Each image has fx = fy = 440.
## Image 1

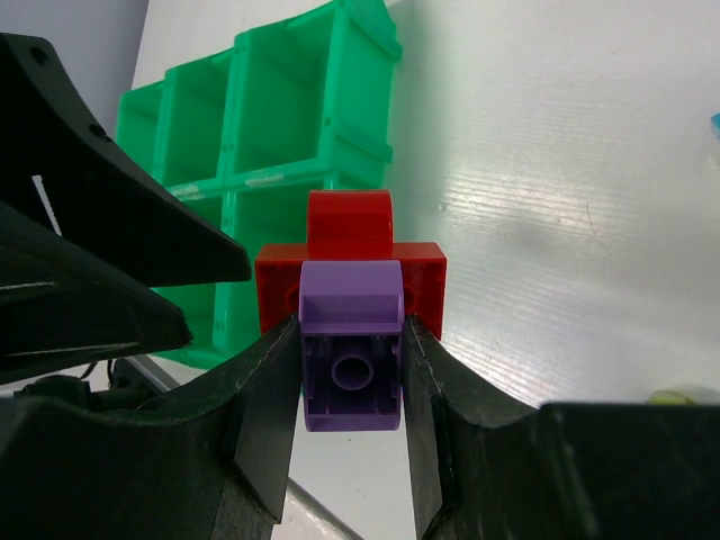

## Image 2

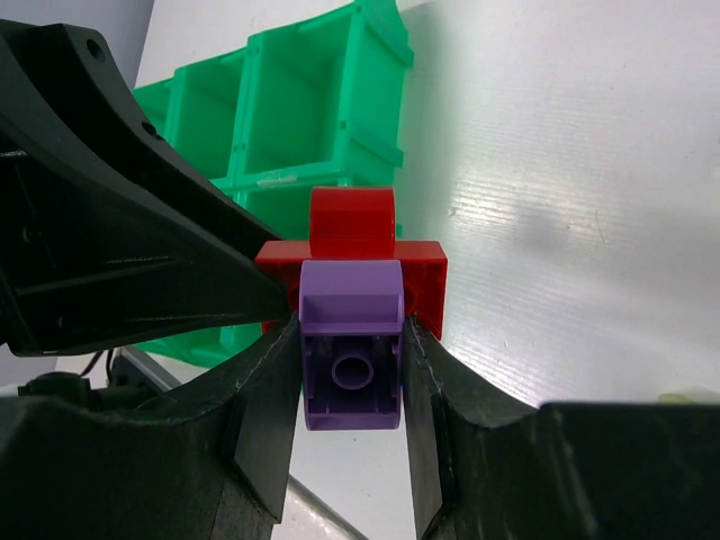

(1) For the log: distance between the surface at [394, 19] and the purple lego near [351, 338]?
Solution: 0.317 m
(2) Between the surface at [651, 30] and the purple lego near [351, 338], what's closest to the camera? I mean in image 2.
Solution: The purple lego near [351, 338]
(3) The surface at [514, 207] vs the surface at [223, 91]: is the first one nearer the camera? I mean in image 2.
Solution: Yes
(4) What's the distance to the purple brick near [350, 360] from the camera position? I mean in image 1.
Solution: 0.149 m
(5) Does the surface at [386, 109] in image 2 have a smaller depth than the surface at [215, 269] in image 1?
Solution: No
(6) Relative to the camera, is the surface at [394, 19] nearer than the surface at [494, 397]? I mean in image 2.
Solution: No
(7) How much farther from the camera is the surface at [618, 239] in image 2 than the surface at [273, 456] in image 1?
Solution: 0.177 m
